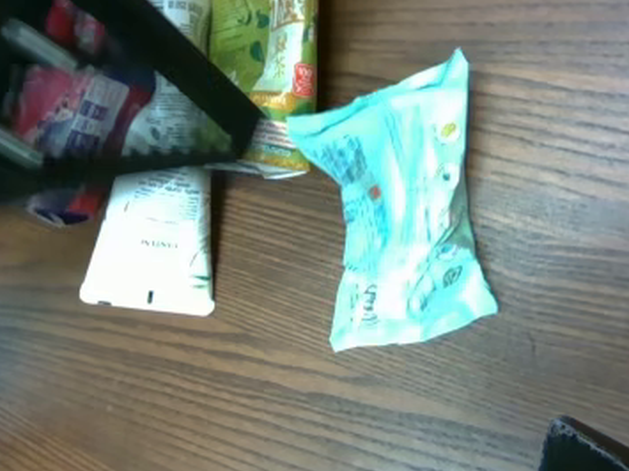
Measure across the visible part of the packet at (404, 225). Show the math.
Actual span ≈ 11.7 cm
Opposite edges: (378, 92), (426, 339)
Span in pixels = √((426 - 378)² + (339 - 92)²) = 252 px
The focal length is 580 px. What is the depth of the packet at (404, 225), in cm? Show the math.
Distance from the camera = focal length × actual span / span in pixels = 580 × 11.7 / 252 = 26.9 cm
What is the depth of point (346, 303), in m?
0.28
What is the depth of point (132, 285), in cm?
33.2
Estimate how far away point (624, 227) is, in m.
0.24
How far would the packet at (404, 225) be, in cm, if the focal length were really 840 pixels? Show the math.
Distance from the camera = focal length × actual span / span in pixels = 840 × 11.7 / 252 = 39.0 cm
